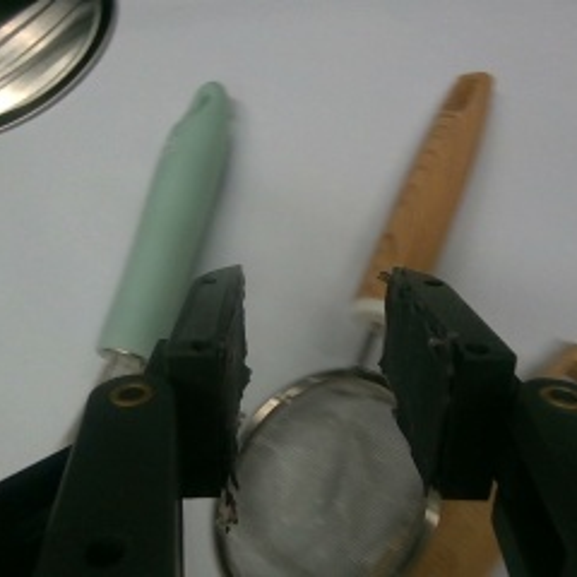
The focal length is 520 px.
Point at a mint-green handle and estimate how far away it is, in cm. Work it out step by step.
Location: (169, 227)
Endpoints: (143, 210), (207, 231)
Apparent size = √((207 - 143)² + (231 - 210)²) = 67 px
Physical size ≈ 2.5 cm
Distance from the camera = focal length × physical size / apparent size = 520 × 2.5 / 67 = 19.4 cm
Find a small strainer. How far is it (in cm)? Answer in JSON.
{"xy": [332, 489], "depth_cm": 15.1}
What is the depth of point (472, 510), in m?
0.143
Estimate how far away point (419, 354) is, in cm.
8.4
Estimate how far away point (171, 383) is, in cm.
7.5
